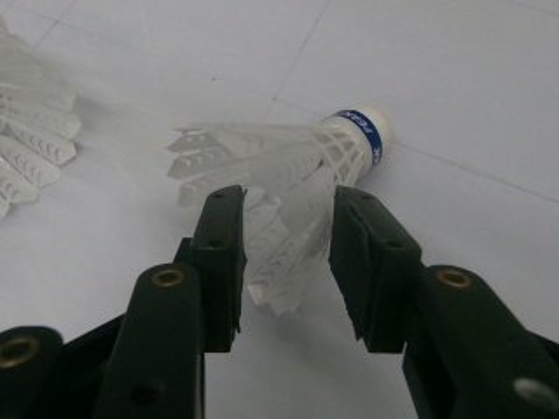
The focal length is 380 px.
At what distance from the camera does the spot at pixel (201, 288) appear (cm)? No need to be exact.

About 7 cm.

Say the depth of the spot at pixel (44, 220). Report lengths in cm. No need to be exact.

About 14 cm.

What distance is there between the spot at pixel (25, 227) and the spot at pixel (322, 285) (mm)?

About 117 mm.

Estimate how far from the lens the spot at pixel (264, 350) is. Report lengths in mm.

About 130 mm.

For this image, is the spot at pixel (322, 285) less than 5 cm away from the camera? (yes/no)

No.

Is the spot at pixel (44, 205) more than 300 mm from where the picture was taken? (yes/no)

No.

